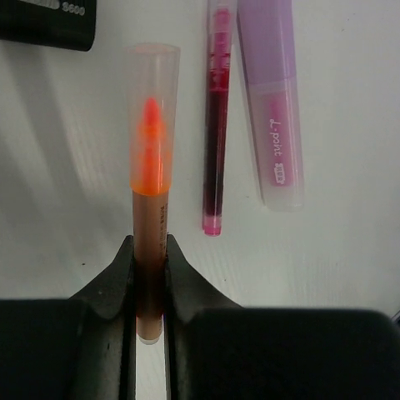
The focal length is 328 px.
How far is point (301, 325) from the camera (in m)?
0.03
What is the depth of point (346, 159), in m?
0.24
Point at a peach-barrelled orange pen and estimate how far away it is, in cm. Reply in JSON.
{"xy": [151, 200], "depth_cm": 9.9}
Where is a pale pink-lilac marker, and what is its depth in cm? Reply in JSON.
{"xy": [272, 108], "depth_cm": 17.0}
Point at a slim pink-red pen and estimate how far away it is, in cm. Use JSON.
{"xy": [214, 125], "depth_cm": 16.5}
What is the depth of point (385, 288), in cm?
34.4
